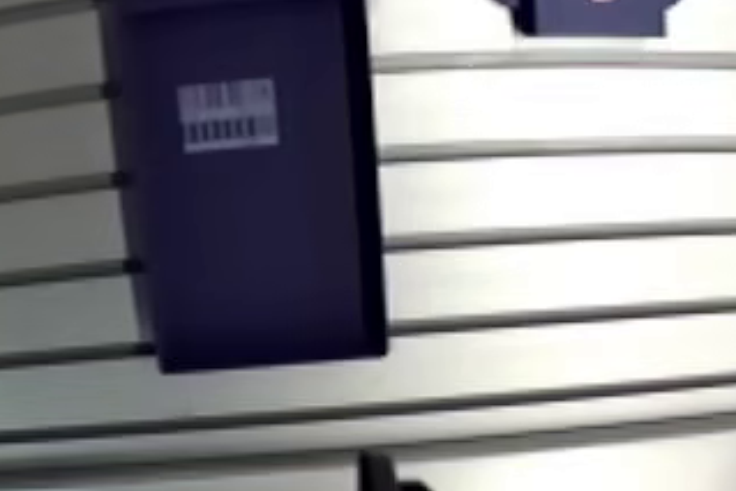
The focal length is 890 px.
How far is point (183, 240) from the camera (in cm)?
47.8
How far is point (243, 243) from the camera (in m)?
0.48
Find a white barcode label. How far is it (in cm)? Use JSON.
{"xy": [229, 118], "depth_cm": 45.3}
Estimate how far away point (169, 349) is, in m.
0.50
